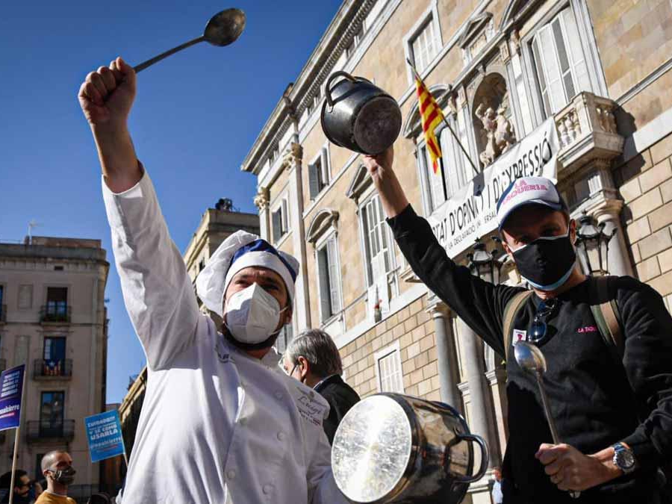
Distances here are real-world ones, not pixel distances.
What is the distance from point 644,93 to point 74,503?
28.9 feet

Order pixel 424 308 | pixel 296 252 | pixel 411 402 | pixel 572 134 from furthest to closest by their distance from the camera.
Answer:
pixel 296 252, pixel 424 308, pixel 572 134, pixel 411 402

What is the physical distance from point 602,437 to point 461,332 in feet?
35.9

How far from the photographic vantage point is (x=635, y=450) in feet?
5.78

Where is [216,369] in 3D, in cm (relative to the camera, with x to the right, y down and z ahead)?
(-37, 36, 205)

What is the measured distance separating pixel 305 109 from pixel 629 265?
1484 cm

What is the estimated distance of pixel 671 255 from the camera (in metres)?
8.48

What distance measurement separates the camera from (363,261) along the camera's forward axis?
17018 millimetres

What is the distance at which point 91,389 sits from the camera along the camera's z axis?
36.6 m

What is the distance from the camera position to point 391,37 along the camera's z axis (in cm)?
1680

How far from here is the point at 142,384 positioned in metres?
48.1

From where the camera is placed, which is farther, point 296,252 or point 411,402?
point 296,252

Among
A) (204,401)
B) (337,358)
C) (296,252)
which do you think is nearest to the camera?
(204,401)

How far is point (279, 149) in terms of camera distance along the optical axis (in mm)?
24123

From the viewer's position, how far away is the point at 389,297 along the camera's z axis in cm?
1562

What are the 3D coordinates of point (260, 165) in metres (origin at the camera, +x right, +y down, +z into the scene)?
(-2.98, -3.46, 26.27)

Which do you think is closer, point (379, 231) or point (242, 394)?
point (242, 394)

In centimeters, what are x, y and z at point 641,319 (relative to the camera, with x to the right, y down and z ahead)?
(92, 20, 191)

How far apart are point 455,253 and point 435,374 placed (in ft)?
10.6

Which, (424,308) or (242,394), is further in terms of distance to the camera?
(424,308)

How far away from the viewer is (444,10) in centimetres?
1437

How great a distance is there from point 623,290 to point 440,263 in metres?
0.79

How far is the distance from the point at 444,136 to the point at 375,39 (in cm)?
496
